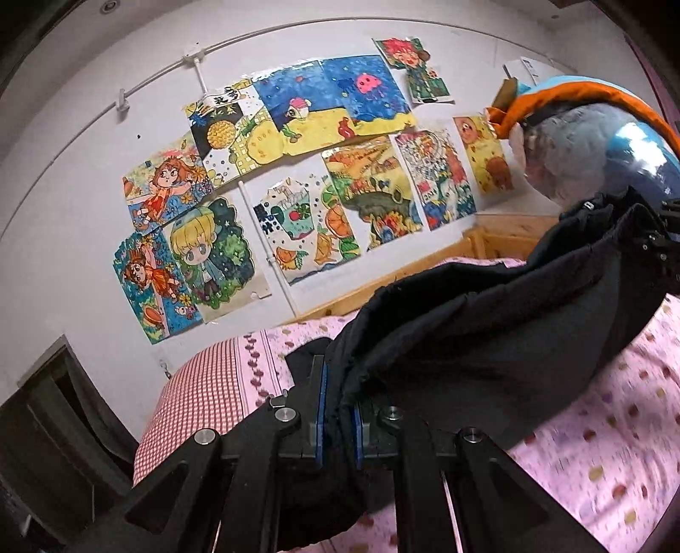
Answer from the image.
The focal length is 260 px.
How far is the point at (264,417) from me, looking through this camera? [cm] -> ~7.1 cm
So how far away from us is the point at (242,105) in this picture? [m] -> ~0.656 m
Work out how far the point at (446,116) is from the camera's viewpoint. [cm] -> ~81.3 cm
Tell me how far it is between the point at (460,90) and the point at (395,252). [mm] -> ~826 mm
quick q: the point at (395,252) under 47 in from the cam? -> yes
